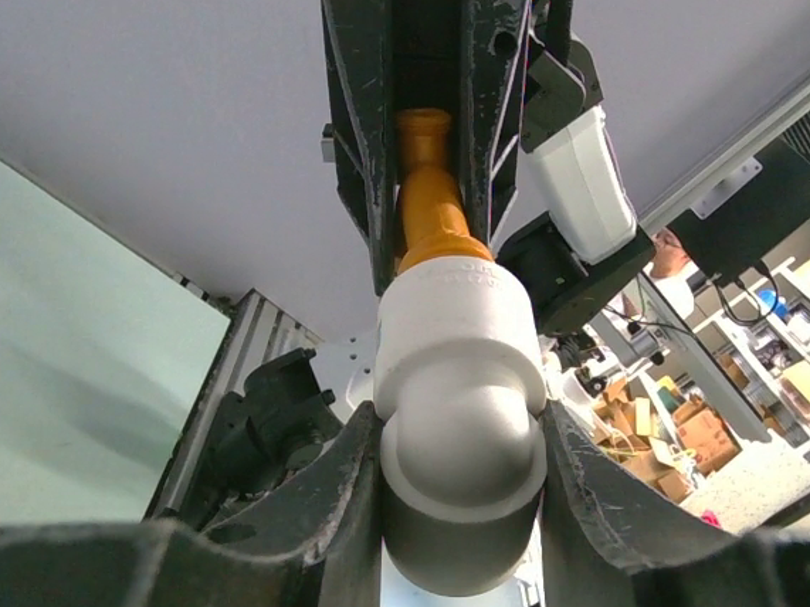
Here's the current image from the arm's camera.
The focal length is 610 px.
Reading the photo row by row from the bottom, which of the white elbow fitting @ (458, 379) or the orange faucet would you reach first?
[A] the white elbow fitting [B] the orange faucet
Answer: [A]
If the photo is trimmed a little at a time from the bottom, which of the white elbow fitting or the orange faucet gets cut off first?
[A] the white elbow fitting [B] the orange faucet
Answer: [A]
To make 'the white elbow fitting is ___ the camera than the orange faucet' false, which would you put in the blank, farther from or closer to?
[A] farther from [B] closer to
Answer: [A]
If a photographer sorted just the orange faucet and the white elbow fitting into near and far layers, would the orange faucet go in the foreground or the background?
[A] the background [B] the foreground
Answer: [A]
